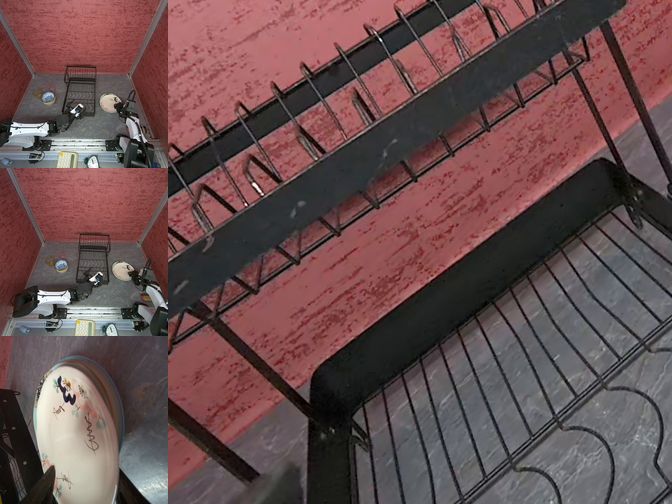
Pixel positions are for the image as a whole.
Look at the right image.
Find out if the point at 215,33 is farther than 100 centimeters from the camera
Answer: No.
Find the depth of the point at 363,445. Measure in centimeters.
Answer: 50.7 centimeters.
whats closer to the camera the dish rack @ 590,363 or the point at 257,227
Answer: The point at 257,227, I think.
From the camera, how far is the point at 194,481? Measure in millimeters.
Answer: Depth: 673 millimeters.
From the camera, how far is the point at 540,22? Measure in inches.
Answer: It's roughly 9.4 inches from the lens.
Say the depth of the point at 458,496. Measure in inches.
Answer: About 16.3 inches from the camera.
